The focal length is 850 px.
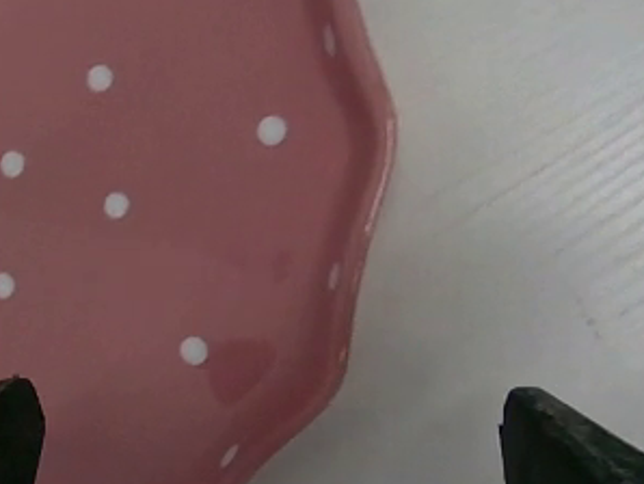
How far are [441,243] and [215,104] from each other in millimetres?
58

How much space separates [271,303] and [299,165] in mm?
30

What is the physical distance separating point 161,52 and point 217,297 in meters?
0.056

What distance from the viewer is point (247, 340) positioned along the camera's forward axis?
18.4 centimetres

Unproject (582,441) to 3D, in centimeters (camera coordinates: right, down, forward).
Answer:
(3.4, 2.6, 11.1)

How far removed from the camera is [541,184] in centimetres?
18.0

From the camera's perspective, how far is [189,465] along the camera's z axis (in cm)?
18.5

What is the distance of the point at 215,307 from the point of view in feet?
0.612

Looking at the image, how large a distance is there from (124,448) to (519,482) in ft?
0.312

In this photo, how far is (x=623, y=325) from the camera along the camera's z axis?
0.175 m

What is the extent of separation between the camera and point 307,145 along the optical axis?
0.182 metres

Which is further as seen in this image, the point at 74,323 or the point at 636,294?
the point at 74,323

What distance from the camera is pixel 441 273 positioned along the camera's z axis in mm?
184

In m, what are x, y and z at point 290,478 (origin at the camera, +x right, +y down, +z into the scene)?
(-0.007, 0.054, 0.190)

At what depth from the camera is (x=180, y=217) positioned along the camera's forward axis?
0.189m

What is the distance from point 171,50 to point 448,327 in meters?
0.086

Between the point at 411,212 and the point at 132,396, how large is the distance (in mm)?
75

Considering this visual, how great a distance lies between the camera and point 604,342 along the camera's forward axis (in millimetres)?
176

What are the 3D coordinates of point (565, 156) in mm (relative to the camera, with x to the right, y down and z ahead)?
(50, -17, 179)
